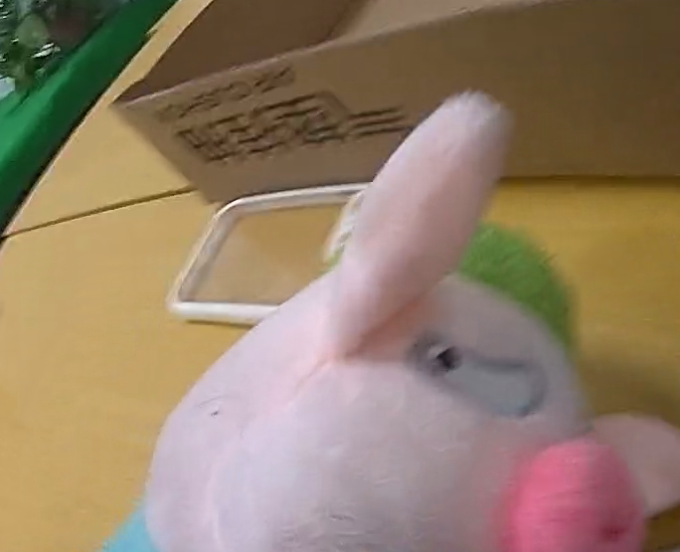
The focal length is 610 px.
The Euclidean distance from pixel (189, 103) to the pig at (388, 493) measures 9.6 inches.
From pixel (635, 56) to pixel (38, 12) it is 48.5 inches.
The picture puts the pig at (388, 493) at a depth of 3.2 inches.
The picture puts pixel (189, 103) at a depth of 11.1 inches.
The estimated depth of pixel (635, 56) from the camera is 6.4 inches.
As the crow flies, pixel (473, 24) to pixel (652, 282) is 4.0 inches.
Pixel (38, 12) has a depth from the camera of 41.6 inches.
Relative to the camera, pixel (4, 276) sits at a depth of 22.4 inches.
